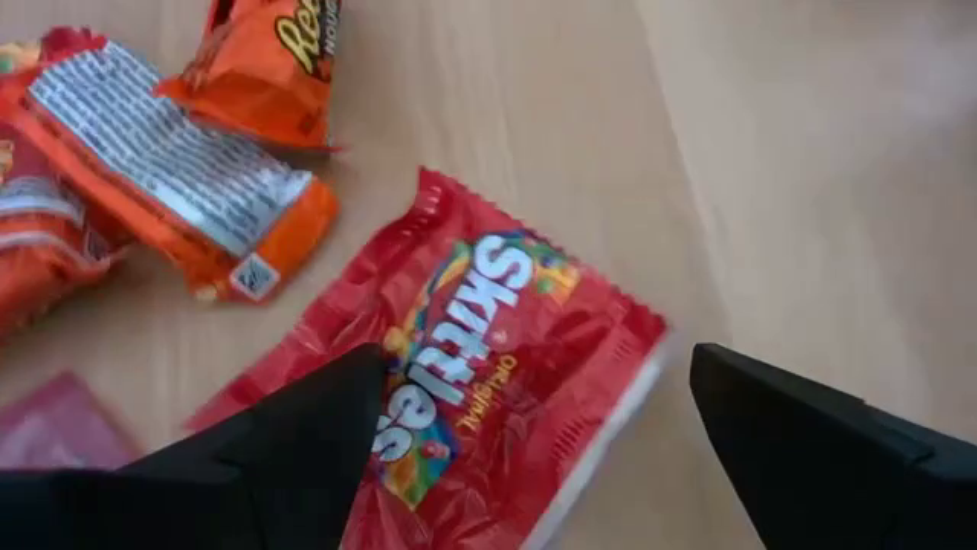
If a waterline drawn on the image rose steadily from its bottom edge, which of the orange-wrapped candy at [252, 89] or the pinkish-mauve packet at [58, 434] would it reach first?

the pinkish-mauve packet

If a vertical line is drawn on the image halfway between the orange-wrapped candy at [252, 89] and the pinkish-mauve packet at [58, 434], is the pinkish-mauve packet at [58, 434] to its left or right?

left

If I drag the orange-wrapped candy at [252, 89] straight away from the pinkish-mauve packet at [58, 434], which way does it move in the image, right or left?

right

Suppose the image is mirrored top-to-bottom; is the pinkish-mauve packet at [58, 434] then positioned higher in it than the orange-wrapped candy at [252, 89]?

yes

